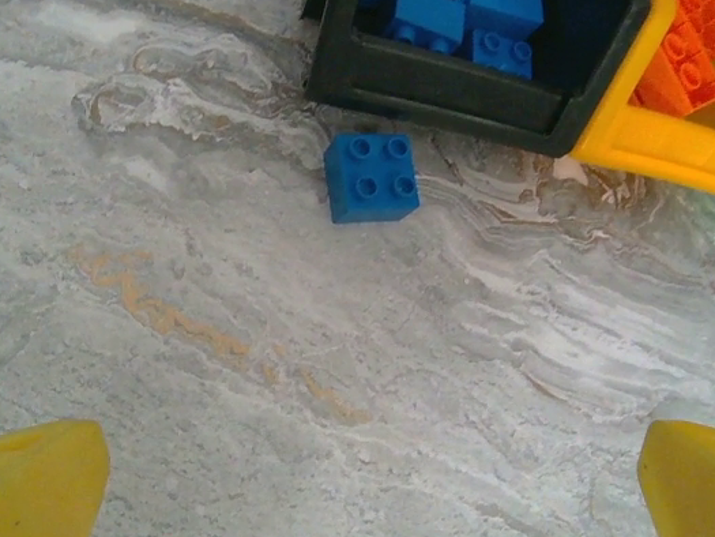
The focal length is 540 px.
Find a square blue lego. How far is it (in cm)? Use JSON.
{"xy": [368, 166], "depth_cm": 21.2}
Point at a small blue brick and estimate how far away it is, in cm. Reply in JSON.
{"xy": [486, 48], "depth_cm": 24.2}
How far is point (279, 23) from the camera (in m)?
0.234
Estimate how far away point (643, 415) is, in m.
0.254
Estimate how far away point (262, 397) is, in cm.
19.6
